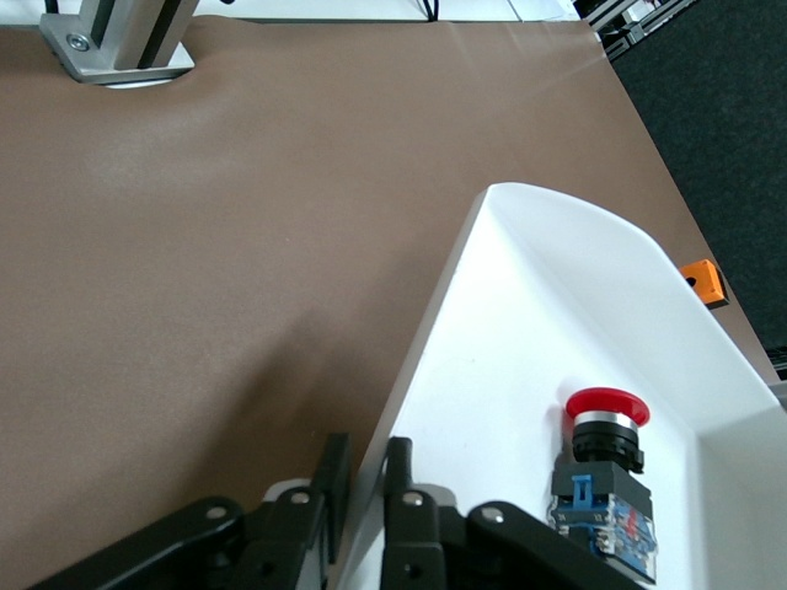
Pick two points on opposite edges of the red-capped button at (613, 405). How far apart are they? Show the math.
True span ~ 3.7 cm
Edges: (569, 400), (648, 409)
Span in pixels = sqrt((648 - 569)**2 + (409 - 400)**2) = 80 px
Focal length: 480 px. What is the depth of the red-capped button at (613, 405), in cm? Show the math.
Distance = focal length * true span / span in pixels = 480 * 3.7 / 80 = 22.2 cm
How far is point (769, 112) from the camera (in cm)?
138.2
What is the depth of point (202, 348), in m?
0.280
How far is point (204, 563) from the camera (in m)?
0.105
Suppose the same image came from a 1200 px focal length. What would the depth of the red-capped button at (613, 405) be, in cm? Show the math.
Distance = focal length * true span / span in pixels = 1200 * 3.7 / 80 = 55.5 cm
